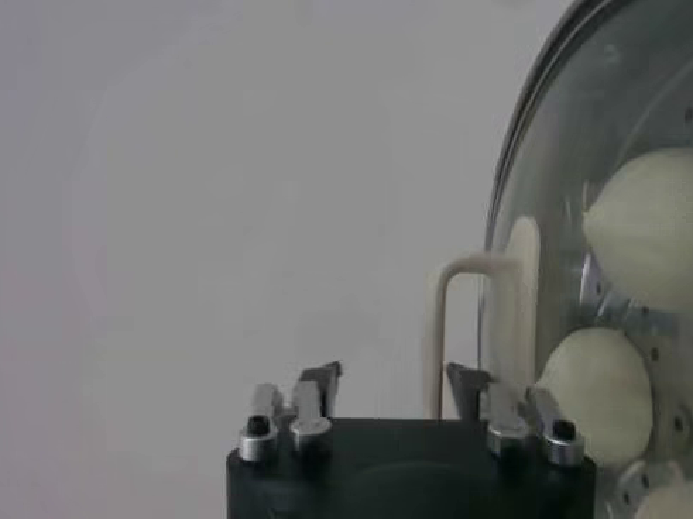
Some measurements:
Determine whether point (459, 134) is positioned farther from the camera than point (573, 240). (yes/no) Yes
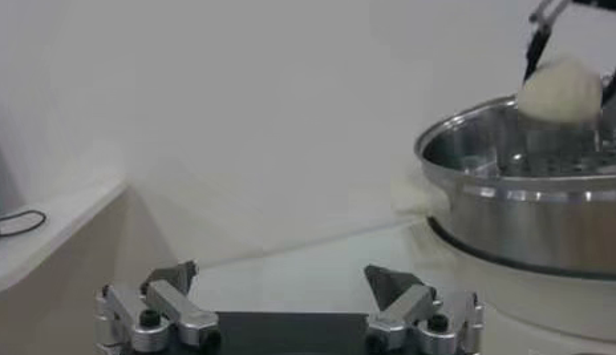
Determine whether the baozi at (560, 93) is positioned farther from the camera than point (576, 234). (yes/no) Yes
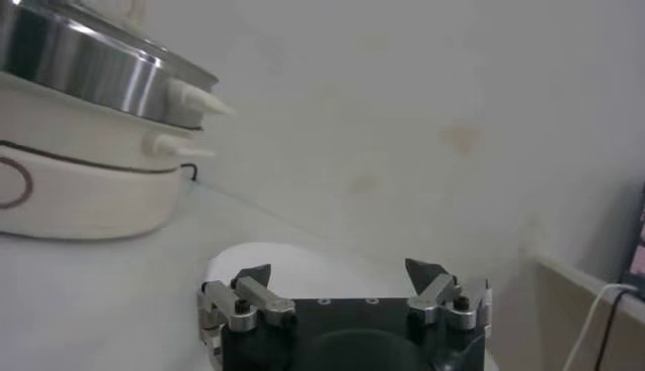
Determine whether the plate at (303, 265) is positioned farther from the camera than point (315, 55). (yes/no) No
